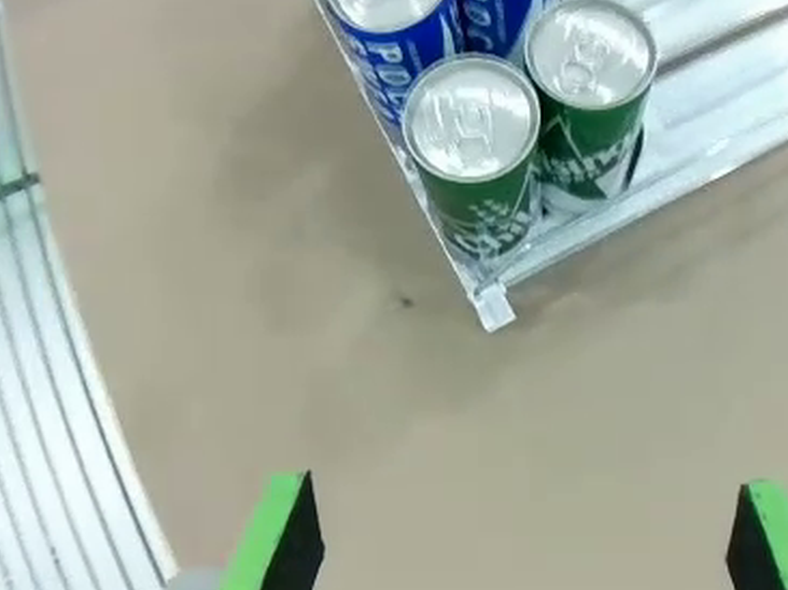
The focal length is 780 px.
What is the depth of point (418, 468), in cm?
39.8
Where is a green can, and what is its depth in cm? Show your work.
Pixel: (472, 119)
Edge pixels: (412, 157), (532, 157)
Span in the image = 532 − 412 = 120 px
Physical span ≈ 4.5 cm
Distance from the camera = focal length × physical span ÷ span in the image = 780 × 4.5 ÷ 120 = 29.2 cm
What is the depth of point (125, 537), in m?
0.524
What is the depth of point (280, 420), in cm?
40.7
